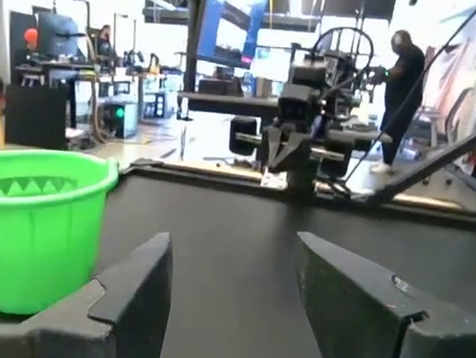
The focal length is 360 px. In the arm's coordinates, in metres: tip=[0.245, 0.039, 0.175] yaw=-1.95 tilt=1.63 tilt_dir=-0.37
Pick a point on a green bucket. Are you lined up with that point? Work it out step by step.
Green bucket: pixel (18, 229)
Going straight down, the gripper lands: below the picture
Offset right in the picture ≈ -0.157 m
Offset up in the picture ≈ 0.178 m
Picture right, in the arm's axes = (cos(yaw), sin(yaw)) = (cos(-1.95), sin(-1.95)) = (-0.370, -0.929)
Picture up, in the arm's axes = (-sin(yaw), cos(yaw)) = (0.929, -0.370)
Move = offset right * picture right + offset up * picture up = -0.157 * (-0.370, -0.929) + 0.178 * (0.929, -0.370) = (0.223, 0.080) m
Target = tip + move = (0.245, 0.039) + (0.223, 0.080) = (0.468, 0.119) m
Distance to move = sqrt(0.223^2 + 0.080^2) = 0.237 m
Lined up (within 0.02 m)? 0.237 >= 0.02, so no
